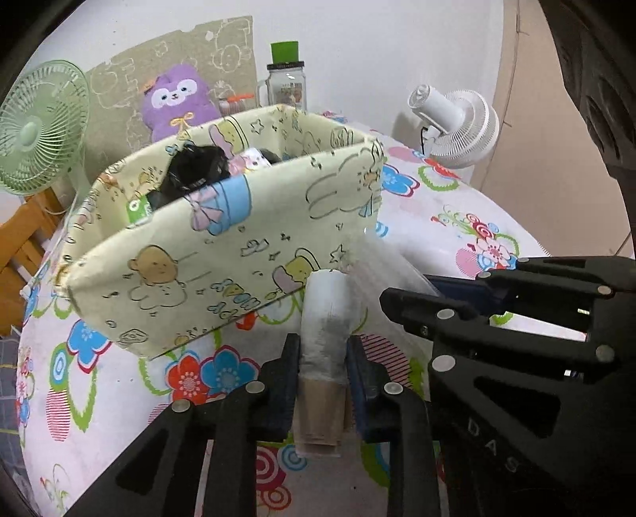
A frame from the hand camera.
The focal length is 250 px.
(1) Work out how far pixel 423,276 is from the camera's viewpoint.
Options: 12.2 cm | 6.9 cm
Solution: 12.2 cm
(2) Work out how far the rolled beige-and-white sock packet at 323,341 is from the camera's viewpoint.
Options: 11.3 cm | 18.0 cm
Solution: 11.3 cm
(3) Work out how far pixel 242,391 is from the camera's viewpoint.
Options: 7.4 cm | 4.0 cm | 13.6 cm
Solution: 7.4 cm
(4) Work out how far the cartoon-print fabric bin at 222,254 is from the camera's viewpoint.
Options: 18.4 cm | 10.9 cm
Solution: 10.9 cm
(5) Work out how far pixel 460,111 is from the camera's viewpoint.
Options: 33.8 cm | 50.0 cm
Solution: 50.0 cm
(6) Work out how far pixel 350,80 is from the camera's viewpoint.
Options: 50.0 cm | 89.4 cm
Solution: 50.0 cm
